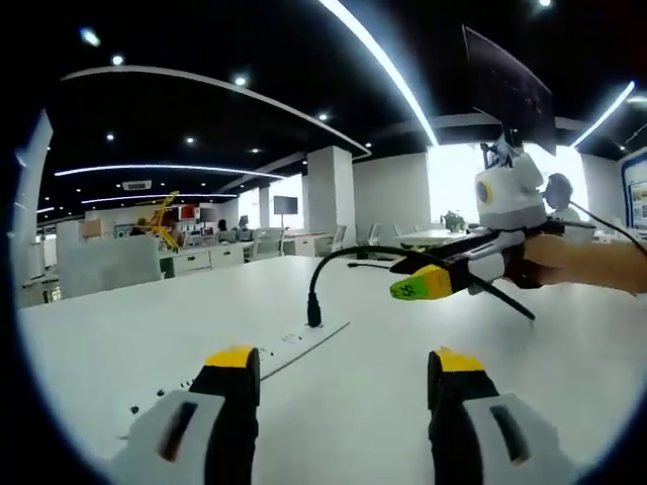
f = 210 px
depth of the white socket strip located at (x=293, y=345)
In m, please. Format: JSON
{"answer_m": 0.217}
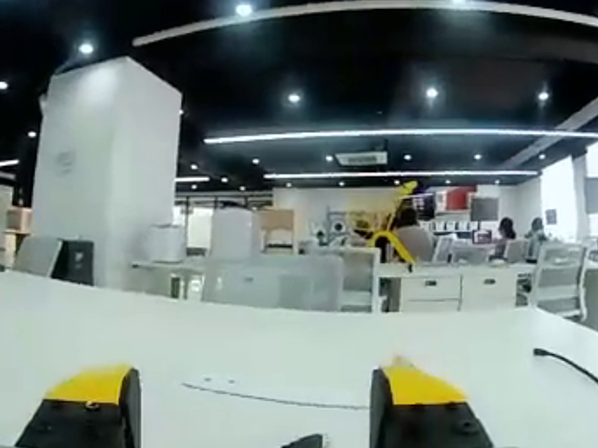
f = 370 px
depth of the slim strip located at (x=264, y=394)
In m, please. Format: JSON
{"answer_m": 0.438}
